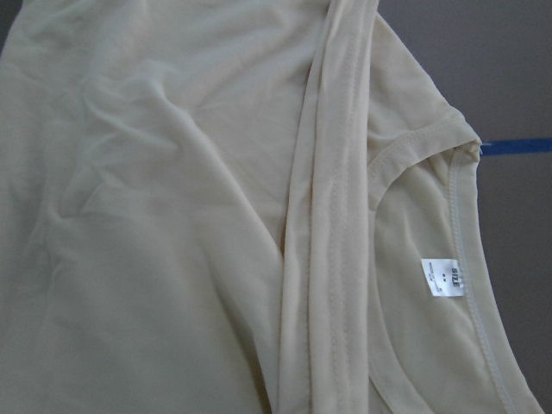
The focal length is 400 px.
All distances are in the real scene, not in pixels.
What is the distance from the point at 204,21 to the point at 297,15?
0.063 metres

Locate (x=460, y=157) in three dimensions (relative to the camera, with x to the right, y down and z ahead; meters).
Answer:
(0.112, -0.030, 0.245)

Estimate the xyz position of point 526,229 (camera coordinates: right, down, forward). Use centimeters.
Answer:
(14.7, 1.4, 23.4)

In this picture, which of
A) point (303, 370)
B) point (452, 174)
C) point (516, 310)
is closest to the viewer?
point (303, 370)

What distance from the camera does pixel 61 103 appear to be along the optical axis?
25.4cm

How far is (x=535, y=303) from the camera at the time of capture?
22.1 centimetres

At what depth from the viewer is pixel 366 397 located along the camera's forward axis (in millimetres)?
194

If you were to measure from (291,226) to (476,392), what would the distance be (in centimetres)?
12.7

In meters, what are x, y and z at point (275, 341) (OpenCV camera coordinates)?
(-0.001, 0.069, 0.205)

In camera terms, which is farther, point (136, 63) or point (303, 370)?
point (136, 63)

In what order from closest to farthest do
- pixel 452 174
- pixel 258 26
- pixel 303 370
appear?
pixel 303 370 < pixel 452 174 < pixel 258 26

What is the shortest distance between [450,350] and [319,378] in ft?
0.236

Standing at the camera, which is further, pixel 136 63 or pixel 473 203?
pixel 136 63

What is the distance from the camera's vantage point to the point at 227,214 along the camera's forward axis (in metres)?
0.223

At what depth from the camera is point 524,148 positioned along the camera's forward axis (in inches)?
9.92

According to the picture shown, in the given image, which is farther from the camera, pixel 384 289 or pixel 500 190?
pixel 500 190

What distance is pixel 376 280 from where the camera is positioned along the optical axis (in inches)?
8.67

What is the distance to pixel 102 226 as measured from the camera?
22.0 cm

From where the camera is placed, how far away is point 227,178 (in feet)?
0.756

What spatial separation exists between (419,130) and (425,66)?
2.45 inches

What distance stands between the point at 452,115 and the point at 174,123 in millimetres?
168

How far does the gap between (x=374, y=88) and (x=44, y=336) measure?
0.238m

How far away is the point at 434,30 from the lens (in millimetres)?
282
